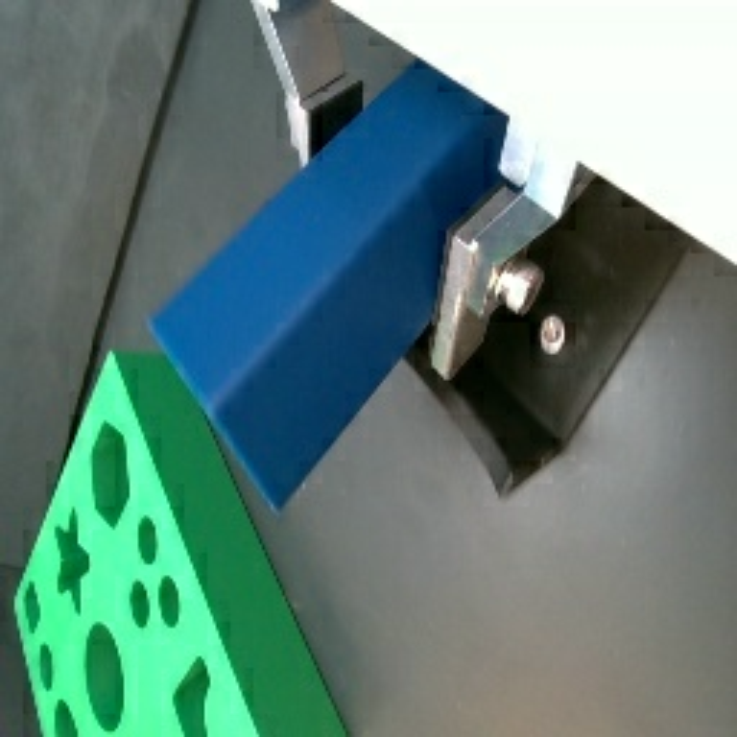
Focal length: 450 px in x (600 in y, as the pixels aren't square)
> is the point at (634,482) behind the point at (361,116) depth-wise
True or false?
true
> How far does the point at (214,404) sit from the point at (361,116), in inches? Use a full sentence.
The point at (361,116) and the point at (214,404) are 3.3 inches apart.
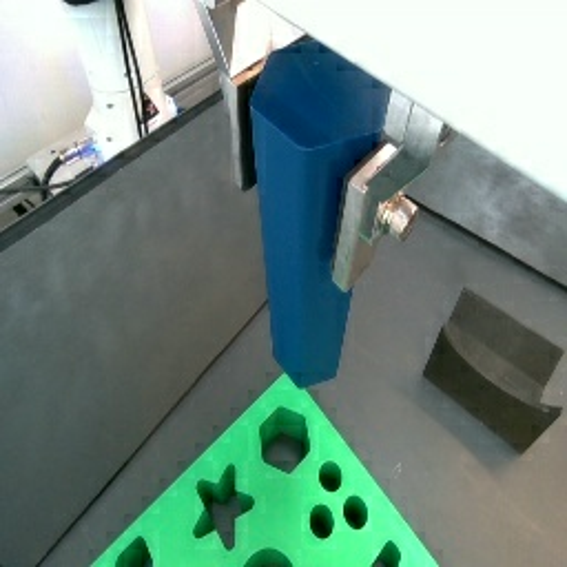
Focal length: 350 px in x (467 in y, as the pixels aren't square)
> is the point at (322,260) behind the point at (408,373) depth-wise
True or false?
false
> How far does the point at (240,105) sit from the point at (63,96), in inches? Use a full sentence.
The point at (63,96) and the point at (240,105) are 30.0 inches apart.
